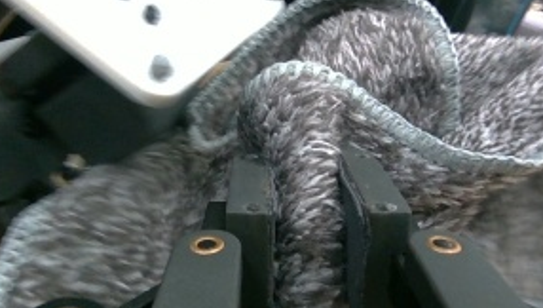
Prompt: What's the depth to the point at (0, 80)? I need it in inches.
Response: 3.5 inches

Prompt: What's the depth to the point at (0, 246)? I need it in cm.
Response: 10.4 centimeters

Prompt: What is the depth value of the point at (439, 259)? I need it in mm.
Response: 66 millimeters

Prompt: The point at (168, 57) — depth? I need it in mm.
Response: 73 millimeters

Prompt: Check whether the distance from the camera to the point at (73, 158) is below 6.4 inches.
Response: yes

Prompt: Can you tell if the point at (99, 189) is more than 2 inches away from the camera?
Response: yes

